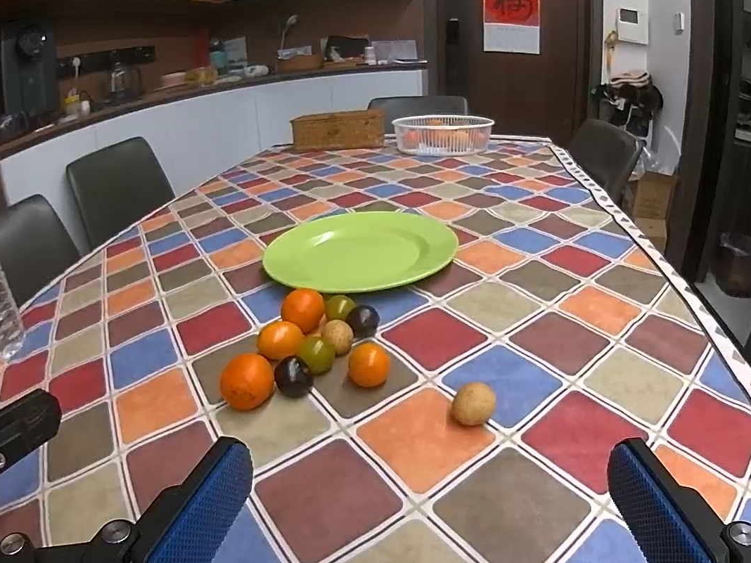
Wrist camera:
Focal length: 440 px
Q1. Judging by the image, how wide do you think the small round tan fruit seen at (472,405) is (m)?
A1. 0.028 metres

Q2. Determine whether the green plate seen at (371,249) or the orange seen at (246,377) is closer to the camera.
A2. the orange

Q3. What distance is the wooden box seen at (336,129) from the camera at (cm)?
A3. 108.6 centimetres

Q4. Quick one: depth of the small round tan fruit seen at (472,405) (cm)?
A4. 26.5 centimetres

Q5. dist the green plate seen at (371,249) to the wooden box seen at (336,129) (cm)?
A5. 74.5 centimetres

